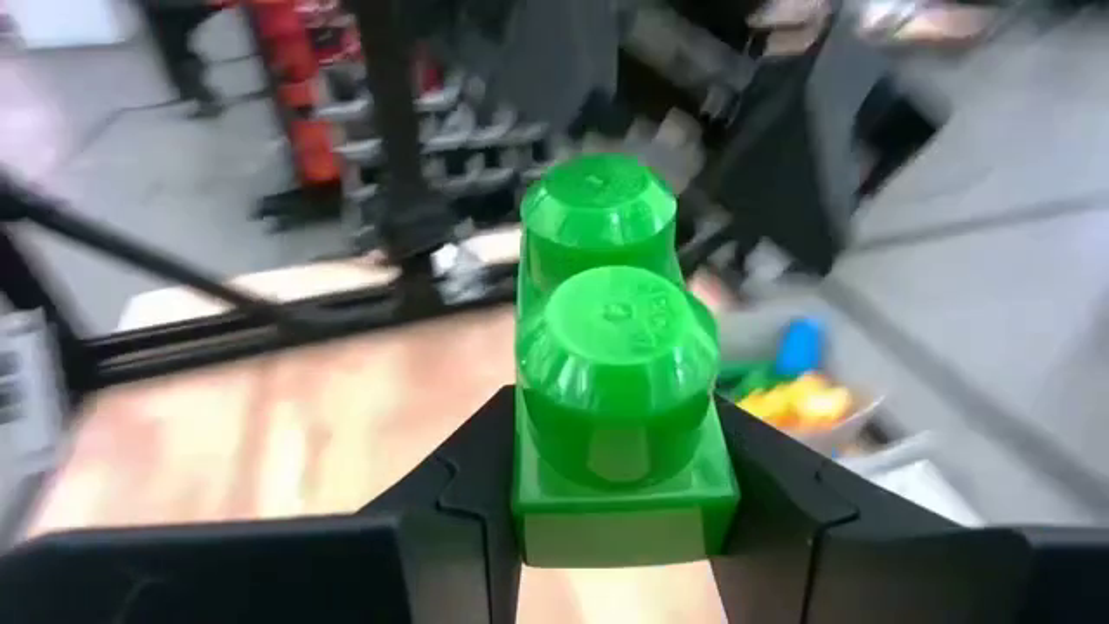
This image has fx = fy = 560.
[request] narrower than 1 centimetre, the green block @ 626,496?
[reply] No
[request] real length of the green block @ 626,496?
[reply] 6 centimetres
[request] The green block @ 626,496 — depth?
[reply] 7 centimetres
